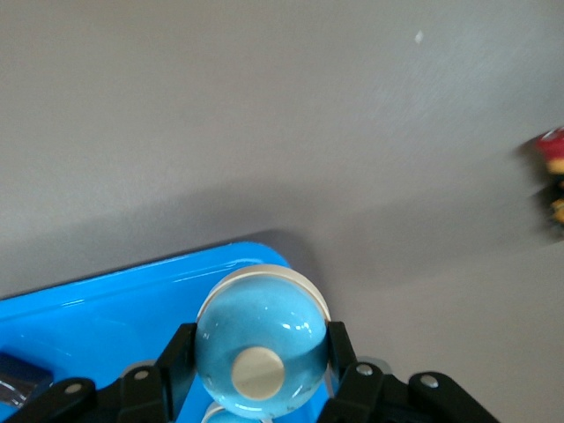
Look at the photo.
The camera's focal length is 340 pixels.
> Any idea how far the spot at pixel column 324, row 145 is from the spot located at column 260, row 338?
~167 mm
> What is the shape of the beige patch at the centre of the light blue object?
The beige patch is round.
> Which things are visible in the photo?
A light blue rounded object with a beige rim, part of another light blue object, a bright blue tray, a dark object on the tray, black gripper fingers, a grey surface and a partly visible red, yellow and black object are in view.
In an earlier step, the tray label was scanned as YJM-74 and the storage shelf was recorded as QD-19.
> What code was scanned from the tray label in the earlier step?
YJM-74
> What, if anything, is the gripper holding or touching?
The gripper appears to be holding a light blue, glossy, rounded object with a beige rim.
